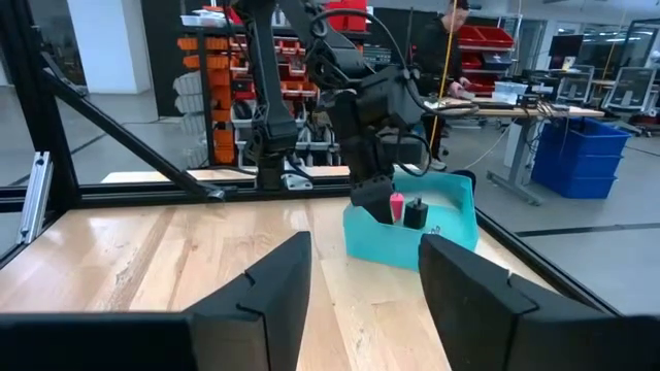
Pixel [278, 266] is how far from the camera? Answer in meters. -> Approximately 0.078 meters.
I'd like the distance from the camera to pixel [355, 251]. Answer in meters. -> Approximately 0.480 meters.
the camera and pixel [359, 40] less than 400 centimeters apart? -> Yes.
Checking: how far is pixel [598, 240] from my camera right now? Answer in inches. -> Approximately 85.0 inches.
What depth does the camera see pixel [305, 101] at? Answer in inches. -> Approximately 85.1 inches.
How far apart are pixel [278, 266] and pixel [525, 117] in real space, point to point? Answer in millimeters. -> Approximately 3055 millimeters.
